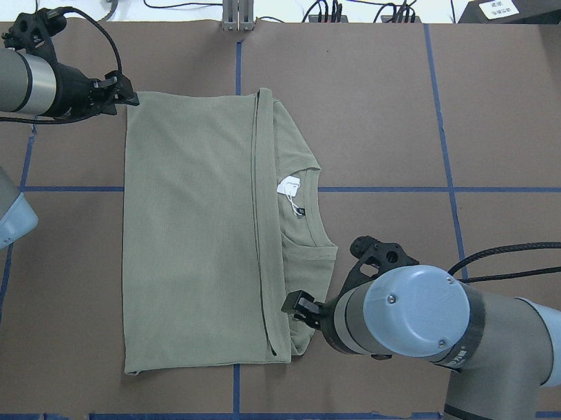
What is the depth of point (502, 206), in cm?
89.1
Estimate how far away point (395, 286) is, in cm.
39.9
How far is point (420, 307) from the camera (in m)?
0.394
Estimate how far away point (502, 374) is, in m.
0.418
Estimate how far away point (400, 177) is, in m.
0.909
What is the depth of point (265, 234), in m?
0.855
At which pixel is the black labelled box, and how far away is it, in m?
(491, 12), 1.100 m
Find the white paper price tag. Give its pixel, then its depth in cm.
(289, 186), 89.7 cm
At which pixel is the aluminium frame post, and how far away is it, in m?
(237, 15), 0.991 m
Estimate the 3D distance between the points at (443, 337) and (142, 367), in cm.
51.1
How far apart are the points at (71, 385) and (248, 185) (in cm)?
45.6
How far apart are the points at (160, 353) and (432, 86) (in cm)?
75.1
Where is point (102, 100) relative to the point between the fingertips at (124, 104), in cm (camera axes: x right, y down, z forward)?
-0.6, 2.4, -10.2
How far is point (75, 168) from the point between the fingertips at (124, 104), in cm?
17.9
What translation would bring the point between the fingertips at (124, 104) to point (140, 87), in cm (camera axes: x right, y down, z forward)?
-1.4, -8.5, 17.3
